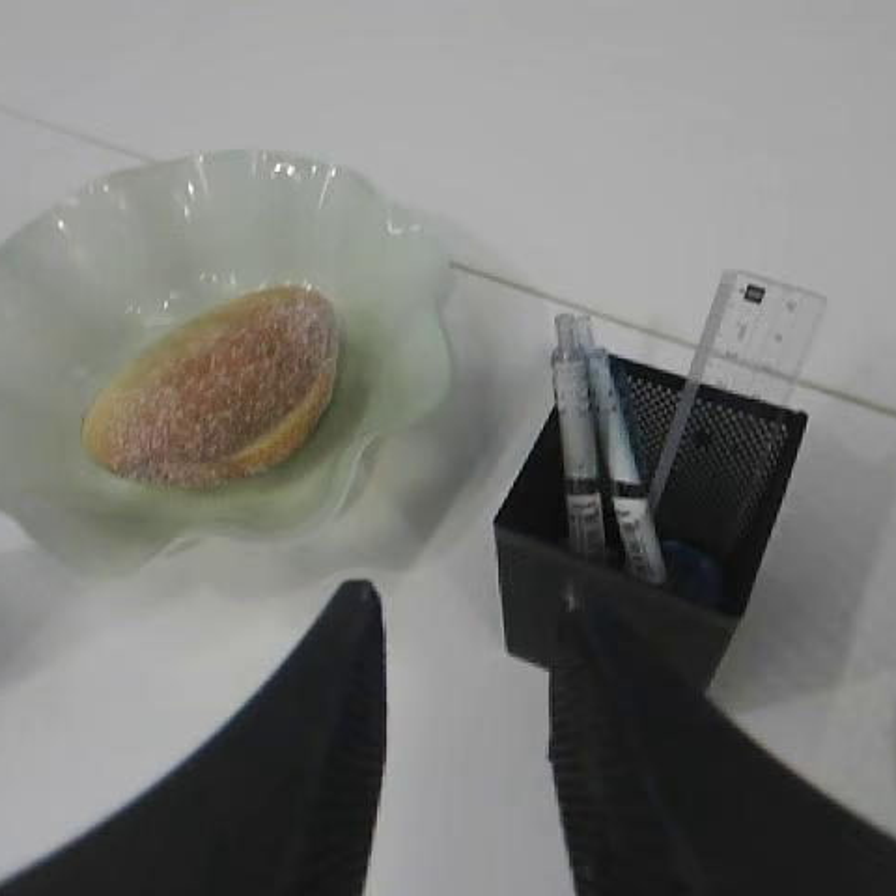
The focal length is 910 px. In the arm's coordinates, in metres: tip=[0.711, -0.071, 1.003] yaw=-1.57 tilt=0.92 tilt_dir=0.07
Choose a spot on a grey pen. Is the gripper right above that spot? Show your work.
Grey pen: at (570, 374)
Spot straight below the gripper: (513, 791)
Error right in the picture ~ 0.024 m
Error up in the picture ~ 0.104 m
Picture right, in the arm's axes = (cos(yaw), sin(yaw)) = (cos(-1.57), sin(-1.57)) = (0.001, -1.000)
Picture up, in the arm's axes = (-sin(yaw), cos(yaw)) = (1.000, 0.001)
Move = error right * picture right + error up * picture up = 0.024 * (0.001, -1.000) + 0.104 * (1.000, 0.001) = (0.104, -0.024) m
Goal = tip + move = (0.711, -0.071) + (0.104, -0.024) = (0.815, -0.095) m
Length of the move = sqrt(0.104**2 + (-0.024)**2) = 0.107 m
Lined up (within 0.02 m)? 0.107 >= 0.02, so no
